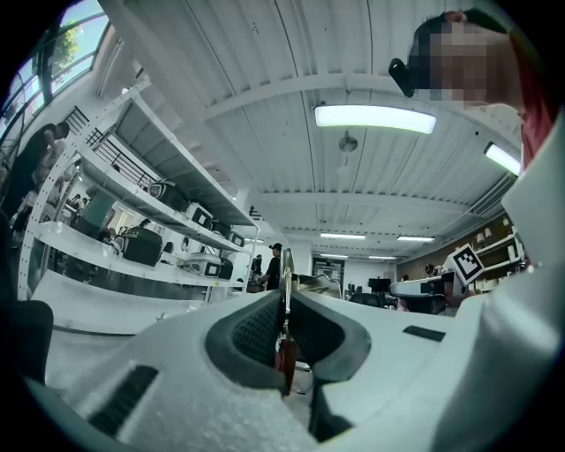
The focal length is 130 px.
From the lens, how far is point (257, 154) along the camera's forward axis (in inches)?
80.02

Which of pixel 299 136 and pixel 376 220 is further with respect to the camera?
pixel 376 220

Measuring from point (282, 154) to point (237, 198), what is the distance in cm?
114.1

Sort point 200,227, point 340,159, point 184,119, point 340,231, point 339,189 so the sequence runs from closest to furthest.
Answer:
point 200,227
point 184,119
point 340,159
point 339,189
point 340,231

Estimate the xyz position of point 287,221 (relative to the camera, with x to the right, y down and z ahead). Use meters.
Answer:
(0.185, -0.111, 4.241)

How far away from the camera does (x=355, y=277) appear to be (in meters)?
5.621

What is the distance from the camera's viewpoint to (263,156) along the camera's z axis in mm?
2058

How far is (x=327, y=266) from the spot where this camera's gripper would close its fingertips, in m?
6.637

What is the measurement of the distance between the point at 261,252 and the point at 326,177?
4.509m

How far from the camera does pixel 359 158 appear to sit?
170.1 cm

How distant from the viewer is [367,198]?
7.608 feet

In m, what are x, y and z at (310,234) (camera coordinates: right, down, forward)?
(1.001, 0.342, 4.558)

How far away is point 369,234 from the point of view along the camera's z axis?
3927 millimetres

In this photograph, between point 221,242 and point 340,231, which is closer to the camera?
point 221,242

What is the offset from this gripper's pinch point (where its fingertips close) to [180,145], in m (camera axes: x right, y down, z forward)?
(-0.728, -0.621, 0.620)

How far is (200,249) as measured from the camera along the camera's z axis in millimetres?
3702

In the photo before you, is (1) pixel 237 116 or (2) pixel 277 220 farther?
(2) pixel 277 220

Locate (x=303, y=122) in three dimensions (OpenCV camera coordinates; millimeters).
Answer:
(270, -1278, 1408)

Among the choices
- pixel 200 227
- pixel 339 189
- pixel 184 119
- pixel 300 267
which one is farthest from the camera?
pixel 300 267

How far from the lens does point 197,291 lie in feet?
11.011

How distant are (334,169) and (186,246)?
15.114 ft

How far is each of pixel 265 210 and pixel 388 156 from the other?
289.2 cm

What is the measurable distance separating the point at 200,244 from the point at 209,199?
298.5 centimetres

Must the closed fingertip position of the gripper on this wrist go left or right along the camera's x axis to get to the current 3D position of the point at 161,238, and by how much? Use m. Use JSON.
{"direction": "left", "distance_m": 0.978}

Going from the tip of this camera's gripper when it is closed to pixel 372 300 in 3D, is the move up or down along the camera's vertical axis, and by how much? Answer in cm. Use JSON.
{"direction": "down", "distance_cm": 82.5}

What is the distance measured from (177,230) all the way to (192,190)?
1.634 feet

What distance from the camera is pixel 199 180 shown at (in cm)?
110.8
